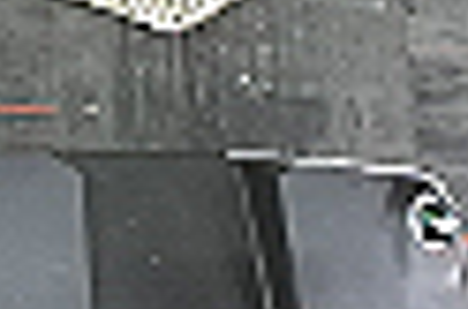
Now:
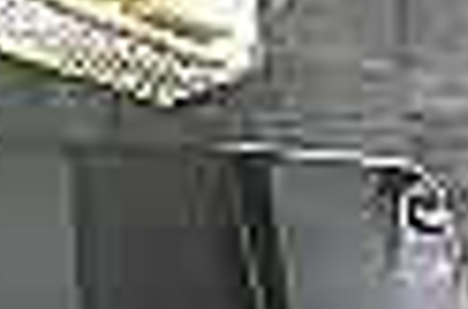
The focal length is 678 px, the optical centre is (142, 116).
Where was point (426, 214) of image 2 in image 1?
moved
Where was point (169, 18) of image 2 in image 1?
out of view
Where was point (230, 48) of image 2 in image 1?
out of view
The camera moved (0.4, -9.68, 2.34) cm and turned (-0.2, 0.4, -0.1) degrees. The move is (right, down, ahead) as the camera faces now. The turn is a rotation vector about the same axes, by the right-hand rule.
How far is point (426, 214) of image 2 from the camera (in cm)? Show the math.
Match in image 1: it moved, so can't triangulate
Estimated depth ≈ 66.7 cm
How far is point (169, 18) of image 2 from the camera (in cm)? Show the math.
Match in image 1: out of view, so can't triangulate
Estimated depth ≈ 75.4 cm
